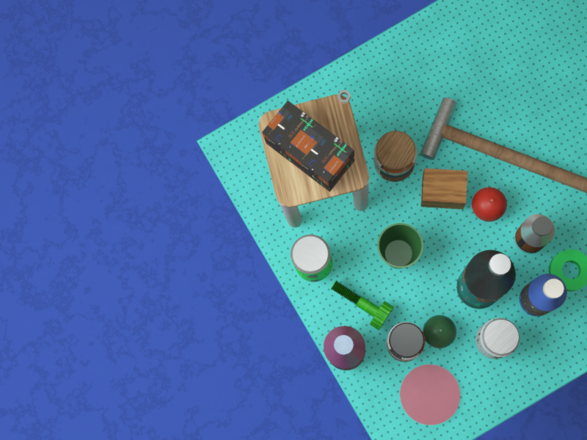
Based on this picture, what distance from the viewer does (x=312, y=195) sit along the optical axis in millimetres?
1656

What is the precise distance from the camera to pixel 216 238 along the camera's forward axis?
8.648ft

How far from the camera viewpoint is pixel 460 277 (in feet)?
5.765

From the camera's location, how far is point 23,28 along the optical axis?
2770 millimetres

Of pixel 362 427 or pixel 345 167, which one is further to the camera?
pixel 362 427

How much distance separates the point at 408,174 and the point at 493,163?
155 mm

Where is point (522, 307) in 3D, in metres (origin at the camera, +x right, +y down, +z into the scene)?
(0.393, 0.150, 1.800)

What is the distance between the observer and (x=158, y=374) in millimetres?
2587

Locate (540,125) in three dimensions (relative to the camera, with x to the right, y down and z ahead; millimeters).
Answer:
(438, -168, 1862)

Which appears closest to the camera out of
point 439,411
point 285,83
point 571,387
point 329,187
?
point 329,187

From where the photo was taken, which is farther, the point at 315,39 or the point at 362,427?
the point at 315,39

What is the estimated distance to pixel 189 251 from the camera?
8.644ft

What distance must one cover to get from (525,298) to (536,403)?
0.854m

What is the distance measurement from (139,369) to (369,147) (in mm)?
1014

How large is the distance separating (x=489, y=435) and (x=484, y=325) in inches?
34.02

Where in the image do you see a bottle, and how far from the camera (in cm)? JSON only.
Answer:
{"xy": [534, 234], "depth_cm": 171.2}

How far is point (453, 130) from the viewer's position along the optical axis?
184.5cm

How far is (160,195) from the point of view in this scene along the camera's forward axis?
104.94 inches
